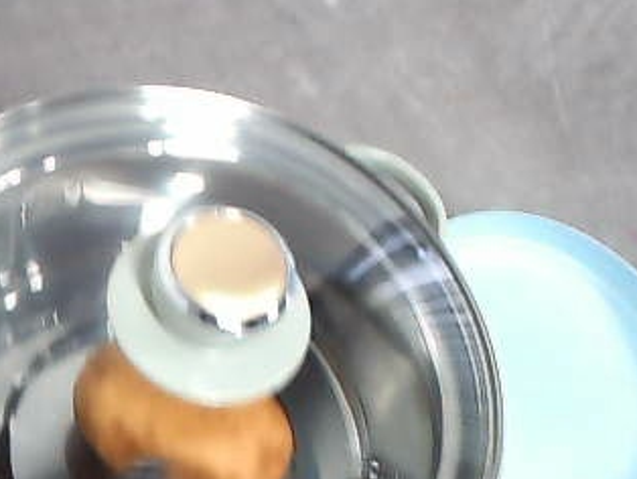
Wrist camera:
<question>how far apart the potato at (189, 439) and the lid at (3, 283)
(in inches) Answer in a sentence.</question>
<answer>The distance is about 4.0 inches.</answer>
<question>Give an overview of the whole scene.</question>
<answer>A shiny pot with a clear lid sits on a grey surface, with an orange-brown item visible through the lid. The lid has a pale knob with a tan top, and a light blue dish is partly visible on the right.</answer>
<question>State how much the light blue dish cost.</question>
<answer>Can't tell from the photo.</answer>
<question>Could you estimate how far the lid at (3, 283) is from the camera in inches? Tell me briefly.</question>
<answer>Maybe 14.3 inches.</answer>
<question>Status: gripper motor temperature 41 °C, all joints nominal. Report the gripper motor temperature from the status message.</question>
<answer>The gripper motor temperature is 41 °C.</answer>
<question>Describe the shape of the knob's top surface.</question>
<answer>The top surface of the knob is round.</answer>
